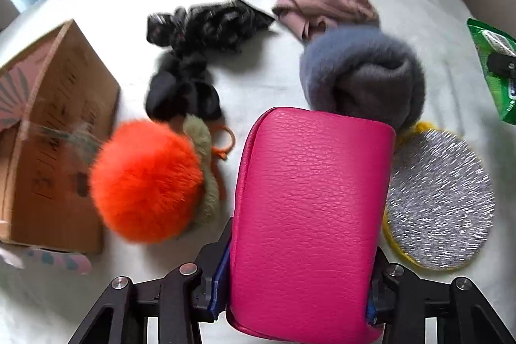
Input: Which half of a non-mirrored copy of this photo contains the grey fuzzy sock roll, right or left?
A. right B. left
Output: A
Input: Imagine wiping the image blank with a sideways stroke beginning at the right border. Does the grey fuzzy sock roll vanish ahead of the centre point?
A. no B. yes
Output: B
